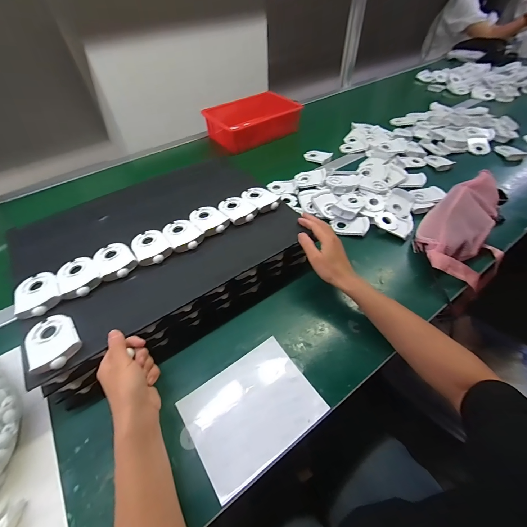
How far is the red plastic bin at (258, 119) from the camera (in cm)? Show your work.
Edge pixels: (207, 134), (303, 107)
Physical span: about 34.0 cm
Span in pixels = sqrt((303 - 207)^2 + (134 - 107)^2) = 100 px
Focal length: about 270 px
Distance = focal length * physical span / span in pixels = 270 * 34.0 / 100 = 91.8 cm
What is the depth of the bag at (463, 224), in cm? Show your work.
Edge pixels: (490, 172), (415, 250)
Physical span: about 22.7 cm
Span in pixels = sqrt((490 - 415)^2 + (250 - 172)^2) = 108 px
Distance = focal length * physical span / span in pixels = 270 * 22.7 / 108 = 56.8 cm
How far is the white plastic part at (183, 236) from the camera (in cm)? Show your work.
Edge pixels: (175, 220), (193, 249)
Physical span: about 6.3 cm
Span in pixels = sqrt((193 - 175)^2 + (249 - 220)^2) = 34 px
Distance = focal length * physical span / span in pixels = 270 * 6.3 / 34 = 50.0 cm
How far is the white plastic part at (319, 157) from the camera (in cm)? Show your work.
Edge pixels: (303, 155), (331, 159)
Physical span: about 9.0 cm
Span in pixels = sqrt((331 - 303)^2 + (159 - 155)^2) = 28 px
Distance = focal length * physical span / span in pixels = 270 * 9.0 / 28 = 86.8 cm
